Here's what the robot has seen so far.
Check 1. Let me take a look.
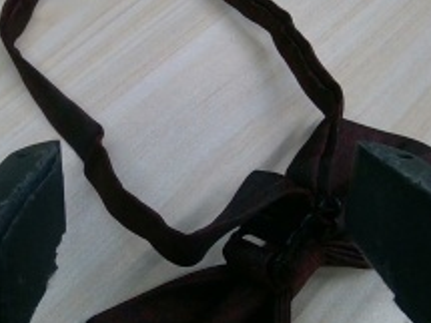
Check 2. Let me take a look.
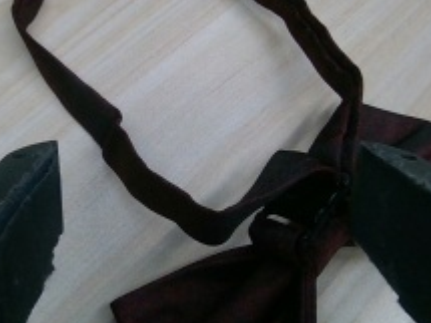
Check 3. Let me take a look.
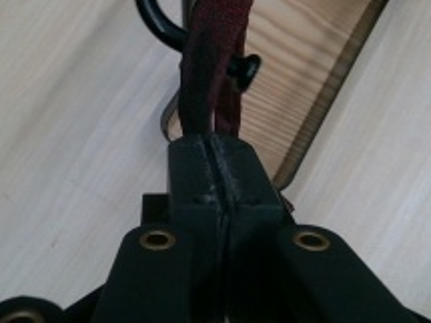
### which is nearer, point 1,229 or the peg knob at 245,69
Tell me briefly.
The peg knob at 245,69, I think.

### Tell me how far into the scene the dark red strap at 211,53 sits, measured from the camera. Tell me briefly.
Roughly 118 mm.

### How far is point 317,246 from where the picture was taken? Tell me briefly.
79 mm from the camera.

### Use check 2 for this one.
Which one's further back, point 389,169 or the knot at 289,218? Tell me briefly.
The knot at 289,218.

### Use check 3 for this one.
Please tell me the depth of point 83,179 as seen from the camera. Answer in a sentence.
Point 83,179 sits about 322 mm away.

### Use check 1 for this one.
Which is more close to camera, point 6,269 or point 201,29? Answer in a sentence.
Point 6,269 is closer to the camera.

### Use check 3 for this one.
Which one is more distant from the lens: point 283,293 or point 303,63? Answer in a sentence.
It would be point 303,63.

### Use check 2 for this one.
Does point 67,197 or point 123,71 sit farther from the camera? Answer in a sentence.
Point 123,71 sits farther back.

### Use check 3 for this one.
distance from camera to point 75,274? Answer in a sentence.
I'd say 308 mm.

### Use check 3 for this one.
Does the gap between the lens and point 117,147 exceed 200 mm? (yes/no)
Yes.

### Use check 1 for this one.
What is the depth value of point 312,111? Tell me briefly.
About 171 mm from the camera.

